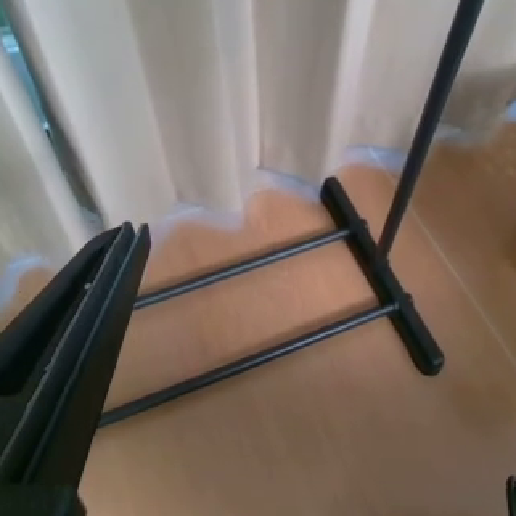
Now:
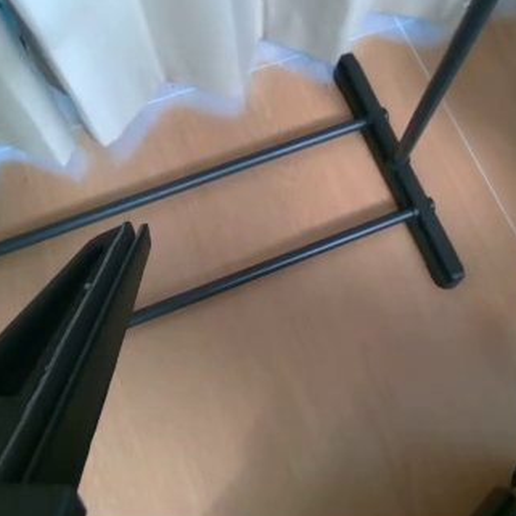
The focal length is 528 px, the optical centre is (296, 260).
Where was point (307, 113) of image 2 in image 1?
[298, 226]
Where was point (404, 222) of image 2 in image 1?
[386, 315]
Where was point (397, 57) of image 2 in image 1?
[374, 179]
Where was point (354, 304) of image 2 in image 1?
[344, 390]
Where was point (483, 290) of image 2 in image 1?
[464, 376]
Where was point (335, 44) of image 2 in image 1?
[320, 168]
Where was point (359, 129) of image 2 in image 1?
[343, 237]
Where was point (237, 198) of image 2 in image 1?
[236, 298]
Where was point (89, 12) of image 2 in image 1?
[120, 141]
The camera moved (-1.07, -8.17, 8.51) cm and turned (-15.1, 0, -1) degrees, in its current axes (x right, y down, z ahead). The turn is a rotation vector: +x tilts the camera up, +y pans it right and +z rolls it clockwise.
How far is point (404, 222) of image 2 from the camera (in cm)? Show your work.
Match in image 1: (386, 315)
Lens distortion: small
Without the rotation = (386, 315) rotated by (15.1, 0, 1) degrees = (387, 177)
Parallax in y = 177 − 222 = -45 px
Pixels from centre = 177 − 260 = -83 px
Depth = (focal length × move down − pixels from centre × move ahead) / parallax = (528 × (-8.17) − (-83) × 8.51) / (-45) = (-4313.76 − (-706.33)) / (-45) = -3607.43 / (-45) = 80.2 cm
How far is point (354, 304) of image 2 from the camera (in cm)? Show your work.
Match in image 1: (344, 390)
Lens distortion: small
Without the rotation = (344, 390) rotated by (15.1, 0, 1) degrees = (342, 249)
Parallax in y = 249 − 304 = -55 px
Pixels from centre = 249 − 260 = -11 px
Depth = (focal length × move down − pixels from centre × move ahead) / parallax = (528 × (-8.17) − (-11) × 8.51) / (-55) = (-4313.76 − (-93.61)) / (-55) = -4220.15 / (-55) = 76.7 cm
